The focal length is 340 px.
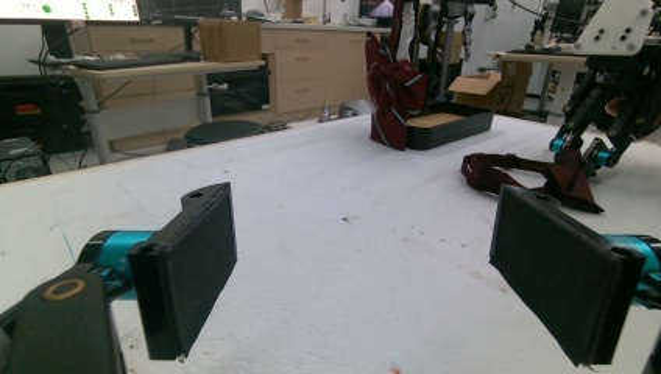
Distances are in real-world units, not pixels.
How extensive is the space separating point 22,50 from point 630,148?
3.09 meters

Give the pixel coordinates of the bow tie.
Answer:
(538, 176)

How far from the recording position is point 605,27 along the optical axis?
31.2 cm

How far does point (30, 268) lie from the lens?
0.21 meters

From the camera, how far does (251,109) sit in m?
2.84

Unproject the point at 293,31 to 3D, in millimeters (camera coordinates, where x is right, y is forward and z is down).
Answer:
(-309, 2822, -1297)

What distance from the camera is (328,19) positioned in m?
3.26

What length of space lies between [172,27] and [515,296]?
2.63 meters

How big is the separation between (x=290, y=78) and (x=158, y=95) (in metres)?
1.20

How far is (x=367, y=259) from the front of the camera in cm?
22.2

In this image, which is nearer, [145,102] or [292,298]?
[292,298]

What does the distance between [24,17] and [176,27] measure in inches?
45.63

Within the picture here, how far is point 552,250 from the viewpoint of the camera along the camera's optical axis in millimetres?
76

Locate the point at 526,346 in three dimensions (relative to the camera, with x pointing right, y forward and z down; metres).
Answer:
(0.094, 0.162, 0.077)

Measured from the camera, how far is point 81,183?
323 mm

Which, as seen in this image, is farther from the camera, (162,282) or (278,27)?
(278,27)

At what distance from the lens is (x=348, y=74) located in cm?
333.2

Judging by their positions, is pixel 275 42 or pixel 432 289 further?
pixel 275 42
